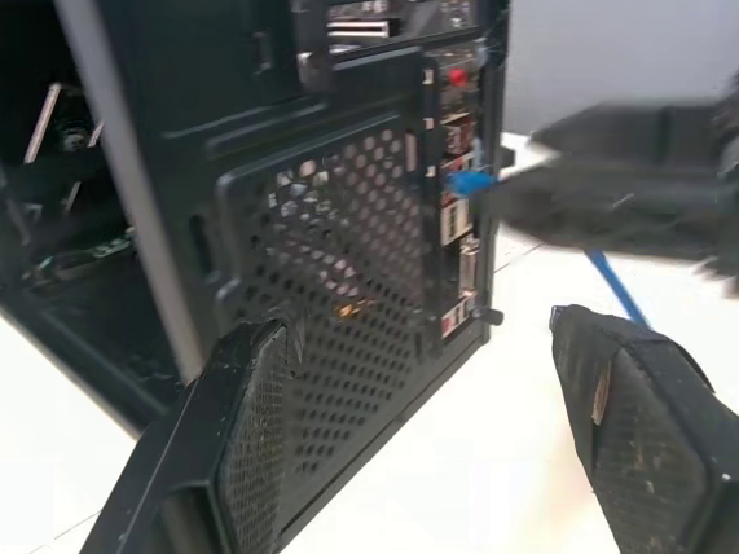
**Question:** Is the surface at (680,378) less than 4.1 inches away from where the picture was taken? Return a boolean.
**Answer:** True

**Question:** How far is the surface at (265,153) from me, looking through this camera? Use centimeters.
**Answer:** 16

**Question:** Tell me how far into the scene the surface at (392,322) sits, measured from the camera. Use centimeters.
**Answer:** 24

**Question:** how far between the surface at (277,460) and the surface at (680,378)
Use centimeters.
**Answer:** 6

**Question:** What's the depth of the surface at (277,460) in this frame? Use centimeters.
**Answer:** 8

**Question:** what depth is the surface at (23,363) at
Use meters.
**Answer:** 0.35

